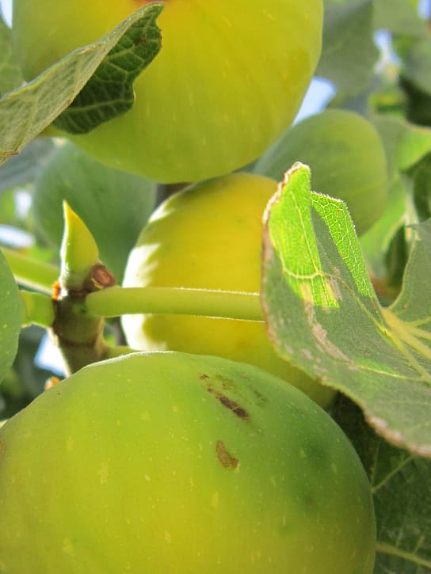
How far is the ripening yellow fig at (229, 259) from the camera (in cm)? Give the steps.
Edge pixels: (176, 193), (325, 408)
Physical span ≈ 4.5 cm
Span in pixels = √((325 − 176)² + (408 − 193)²) = 262 px
Focal length ≈ 860 px
Depth = focal length × physical span / span in pixels = 860 × 4.5 / 262 = 14.8 cm
